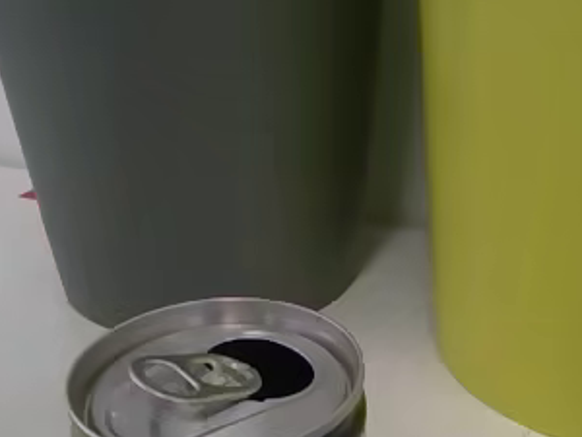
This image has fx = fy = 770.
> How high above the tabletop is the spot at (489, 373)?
1.5 centimeters
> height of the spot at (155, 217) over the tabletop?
6.1 centimeters
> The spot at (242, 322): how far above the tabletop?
10.3 centimeters
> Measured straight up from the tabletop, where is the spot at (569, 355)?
3.8 centimeters
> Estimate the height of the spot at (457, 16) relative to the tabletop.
14.5 centimeters
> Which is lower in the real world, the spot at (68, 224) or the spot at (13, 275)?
the spot at (13, 275)
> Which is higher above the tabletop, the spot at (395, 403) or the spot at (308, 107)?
the spot at (308, 107)
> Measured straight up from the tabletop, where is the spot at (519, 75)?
13.1 centimeters
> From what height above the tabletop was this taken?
17.6 centimeters
